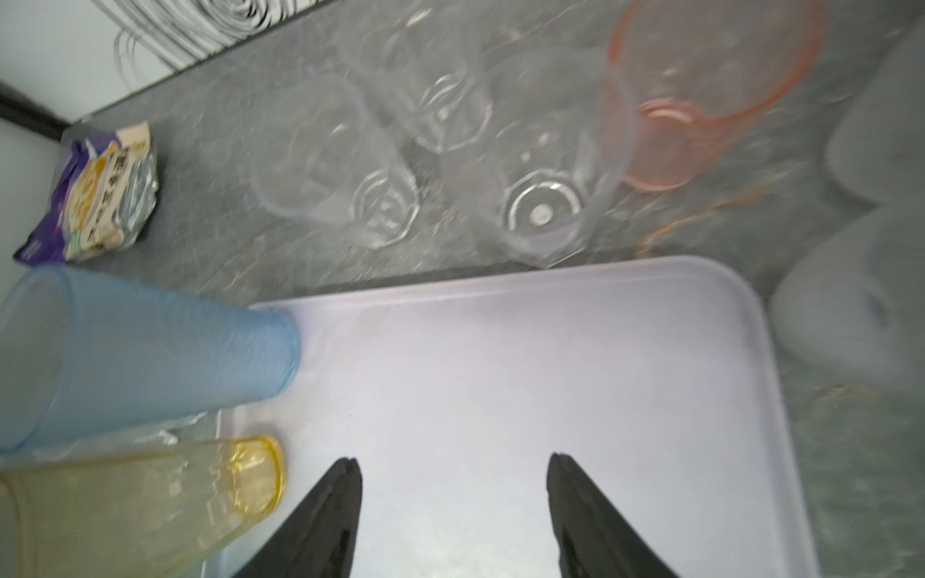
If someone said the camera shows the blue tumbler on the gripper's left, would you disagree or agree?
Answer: Agree.
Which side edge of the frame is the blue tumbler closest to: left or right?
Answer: Left.
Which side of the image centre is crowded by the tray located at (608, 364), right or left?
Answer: Right.
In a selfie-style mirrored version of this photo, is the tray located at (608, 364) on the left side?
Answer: Yes.
